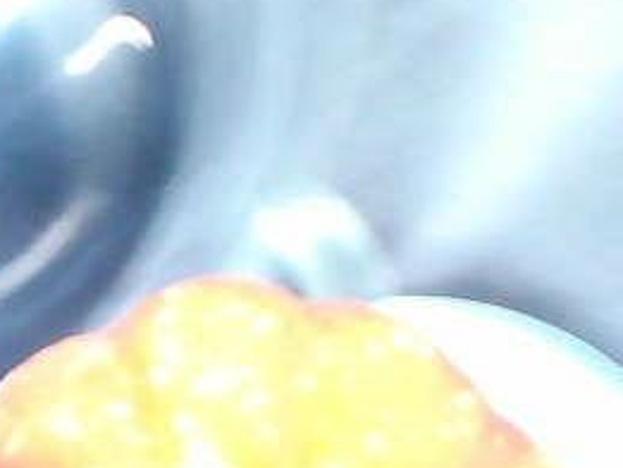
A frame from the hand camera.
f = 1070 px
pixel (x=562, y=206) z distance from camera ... 377 millimeters
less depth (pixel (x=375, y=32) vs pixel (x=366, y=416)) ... pixel (x=366, y=416)
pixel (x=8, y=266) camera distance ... 331 millimeters
